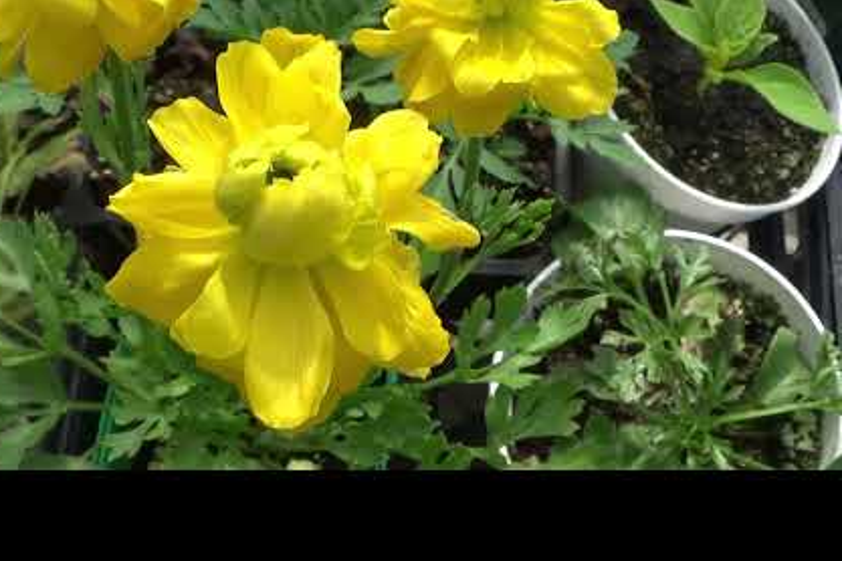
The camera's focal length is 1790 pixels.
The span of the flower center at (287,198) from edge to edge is 1.1 inches.
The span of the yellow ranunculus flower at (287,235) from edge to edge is 3.1 inches.
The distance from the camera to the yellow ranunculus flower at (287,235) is 14.1 inches.
